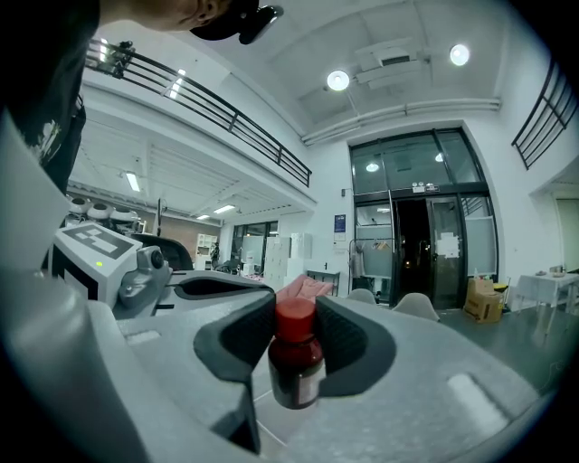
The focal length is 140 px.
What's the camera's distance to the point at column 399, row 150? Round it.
2.90 m

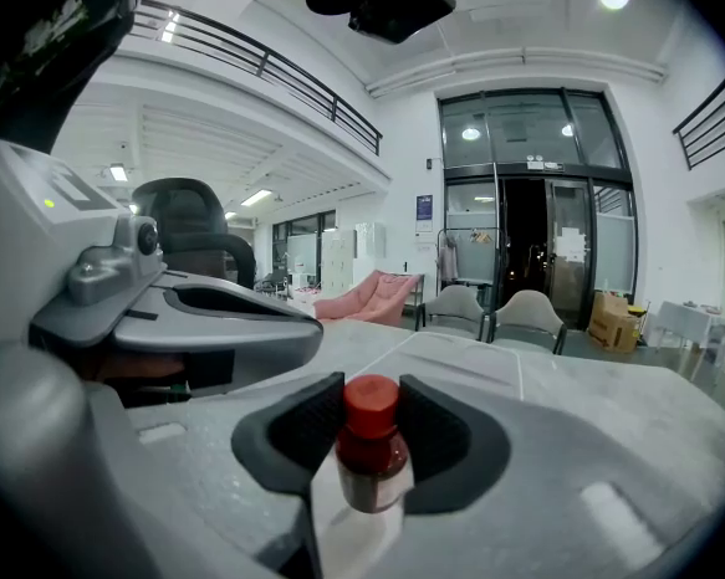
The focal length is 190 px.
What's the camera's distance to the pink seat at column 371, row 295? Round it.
1.75 m

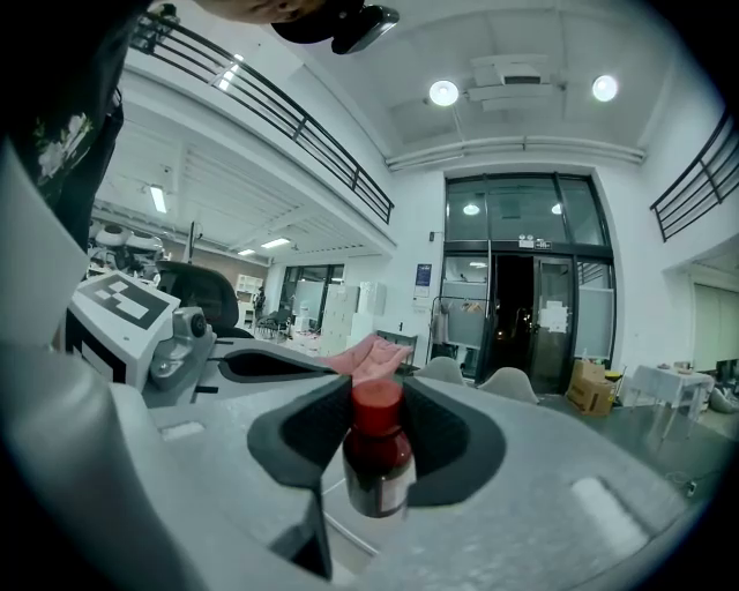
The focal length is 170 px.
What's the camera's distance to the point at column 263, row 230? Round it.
3.35 m

